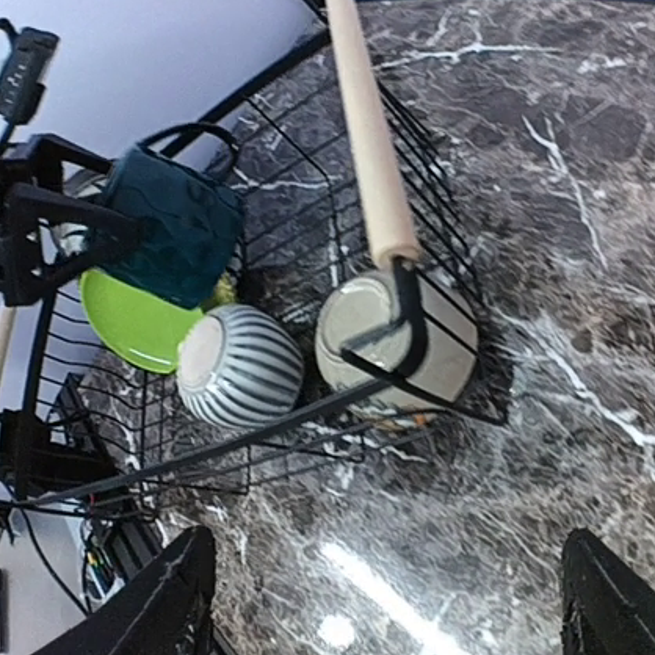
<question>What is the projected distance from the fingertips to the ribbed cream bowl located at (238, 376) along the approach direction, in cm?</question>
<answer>The along-axis distance from the fingertips to the ribbed cream bowl located at (238, 376) works out to 24.9 cm.</answer>
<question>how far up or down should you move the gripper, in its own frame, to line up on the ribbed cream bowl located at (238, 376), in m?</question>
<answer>In the gripper's frame, the vertical correction needed to align with the ribbed cream bowl located at (238, 376) is 0.133 m down.</answer>
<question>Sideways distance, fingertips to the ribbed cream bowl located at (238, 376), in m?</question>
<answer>Seen from the wrist camera, the ribbed cream bowl located at (238, 376) is offset from the fingertips by 0.108 m left.</answer>
